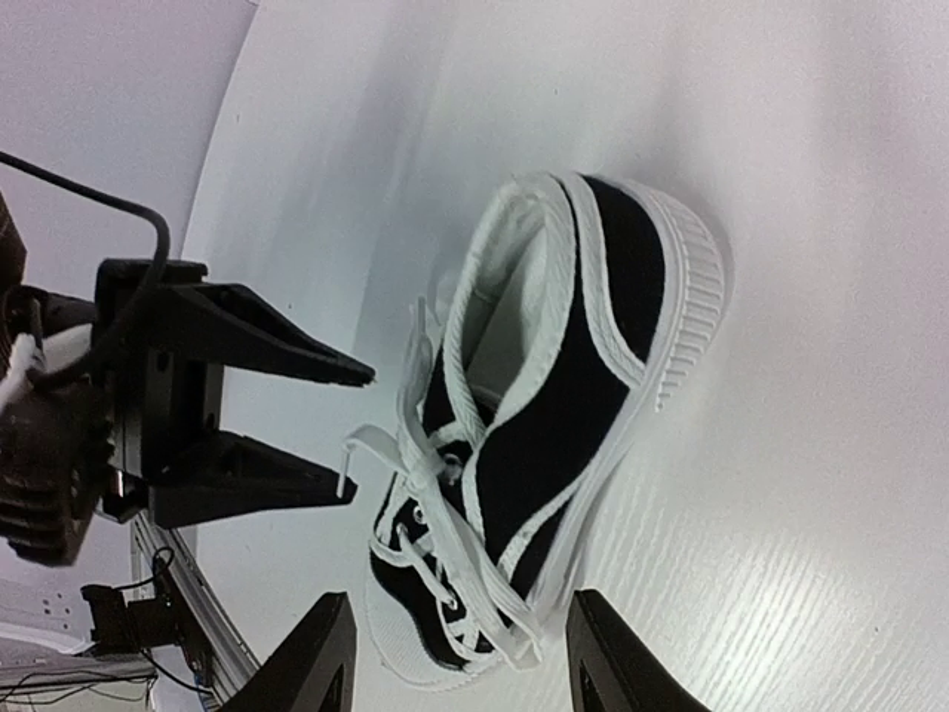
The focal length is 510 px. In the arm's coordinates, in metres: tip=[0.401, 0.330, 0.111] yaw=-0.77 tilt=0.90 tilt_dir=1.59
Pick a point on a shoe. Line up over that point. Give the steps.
Shoe: pixel (587, 307)
Where the gripper would land: (662, 517)
Error right in the picture ≈ 0.002 m
Error up in the picture ≈ 0.071 m
Picture right, in the arm's axes = (cos(yaw), sin(yaw)) = (cos(-0.77), sin(-0.77)) = (0.718, -0.696)
Picture up, in the arm's axes = (-sin(yaw), cos(yaw)) = (0.696, 0.718)
Move = error right · picture right + error up · picture up = 0.002 · (0.718, -0.696) + 0.071 · (0.696, 0.718) = (0.051, 0.050) m
Target = tip + move = (0.401, 0.330) + (0.051, 0.050) = (0.452, 0.380) m
Distance to move = √(0.051² + 0.050²) = 0.071 m
Lined up already (within 0.02 m)? 0.071 ≥ 0.02, so no
